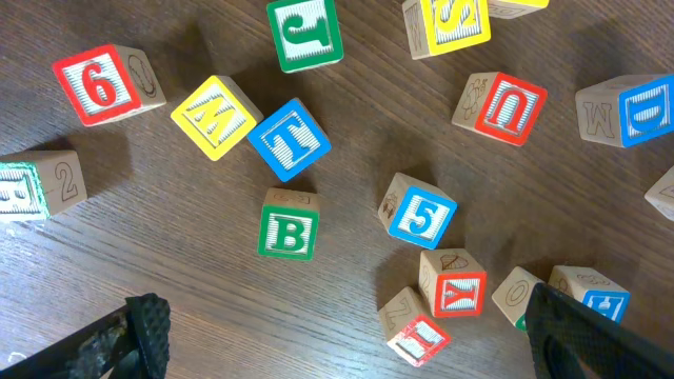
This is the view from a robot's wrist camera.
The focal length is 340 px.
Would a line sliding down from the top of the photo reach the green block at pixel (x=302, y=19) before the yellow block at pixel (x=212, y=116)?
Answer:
yes
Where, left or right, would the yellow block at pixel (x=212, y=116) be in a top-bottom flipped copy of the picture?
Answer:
left
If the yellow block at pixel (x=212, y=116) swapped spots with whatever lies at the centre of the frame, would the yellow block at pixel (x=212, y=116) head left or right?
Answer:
right
